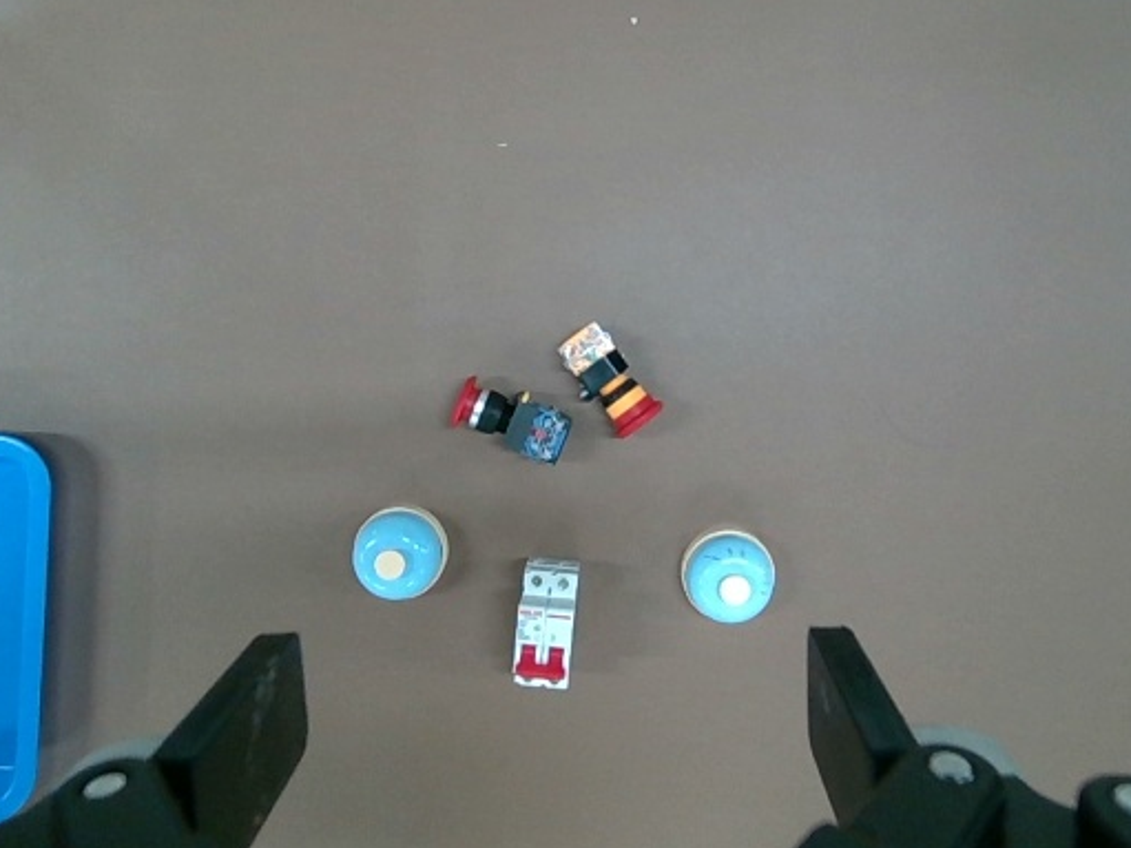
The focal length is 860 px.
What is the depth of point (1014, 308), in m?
0.602
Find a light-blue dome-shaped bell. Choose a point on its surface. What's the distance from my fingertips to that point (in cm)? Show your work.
Where the fingertips would meet: pixel (555, 645), depth ~ 16.4 cm
Light-blue dome-shaped bell: pixel (401, 545), depth ~ 56.5 cm
Forward = object depth - fingertip depth = 56.5 - 16.4 = 40.1 cm
Right of the fingertips ~ -12.8 cm
Down from the fingertips ~ 8.1 cm
Total distance = sqrt(forward**2 + right**2 + down**2) = sqrt(40.1**2 + (-12.8)**2 + 8.1**2) = 42.9 cm
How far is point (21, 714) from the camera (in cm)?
57.1
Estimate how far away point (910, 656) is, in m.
0.603
